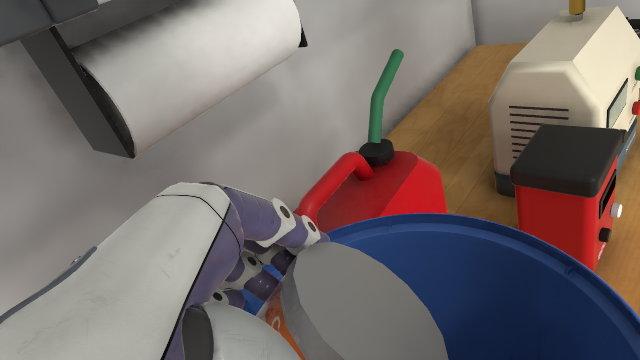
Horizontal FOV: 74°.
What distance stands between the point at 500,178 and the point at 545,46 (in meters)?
0.217

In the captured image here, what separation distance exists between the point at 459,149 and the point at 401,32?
36.0cm

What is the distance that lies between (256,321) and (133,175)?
55.6 cm

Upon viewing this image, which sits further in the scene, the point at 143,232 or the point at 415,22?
the point at 415,22

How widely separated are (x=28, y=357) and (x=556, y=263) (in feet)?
0.973

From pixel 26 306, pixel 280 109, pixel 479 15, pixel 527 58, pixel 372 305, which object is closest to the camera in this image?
pixel 26 306

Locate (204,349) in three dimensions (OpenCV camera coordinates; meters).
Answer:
(-0.025, 0.036, 0.090)

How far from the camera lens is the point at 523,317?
1.072 ft

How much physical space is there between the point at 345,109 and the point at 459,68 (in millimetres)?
493

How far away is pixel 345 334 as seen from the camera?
0.164 m

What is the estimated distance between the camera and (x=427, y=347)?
0.187 meters

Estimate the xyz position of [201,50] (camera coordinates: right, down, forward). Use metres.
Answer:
(-0.130, -0.142, 0.463)

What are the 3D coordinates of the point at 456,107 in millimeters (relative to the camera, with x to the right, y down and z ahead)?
(337, -179, 1044)

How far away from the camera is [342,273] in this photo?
0.198 metres

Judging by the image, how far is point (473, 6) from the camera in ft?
4.365

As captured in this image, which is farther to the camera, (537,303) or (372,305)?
(537,303)

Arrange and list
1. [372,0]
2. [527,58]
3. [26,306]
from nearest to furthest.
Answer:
1. [26,306]
2. [527,58]
3. [372,0]

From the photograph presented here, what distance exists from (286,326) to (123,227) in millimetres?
83

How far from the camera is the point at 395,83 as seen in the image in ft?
3.507

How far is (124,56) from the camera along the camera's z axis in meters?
0.416

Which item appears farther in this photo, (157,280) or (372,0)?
(372,0)

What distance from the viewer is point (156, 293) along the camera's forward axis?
0.088 metres

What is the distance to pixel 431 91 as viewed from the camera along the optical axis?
1163mm
